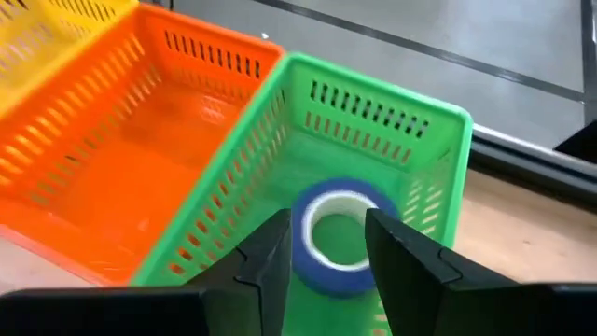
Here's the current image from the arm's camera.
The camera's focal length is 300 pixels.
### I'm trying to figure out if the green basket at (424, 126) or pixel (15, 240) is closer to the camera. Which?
pixel (15, 240)

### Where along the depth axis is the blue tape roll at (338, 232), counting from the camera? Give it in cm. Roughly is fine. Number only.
18

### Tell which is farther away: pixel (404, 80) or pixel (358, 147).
pixel (404, 80)

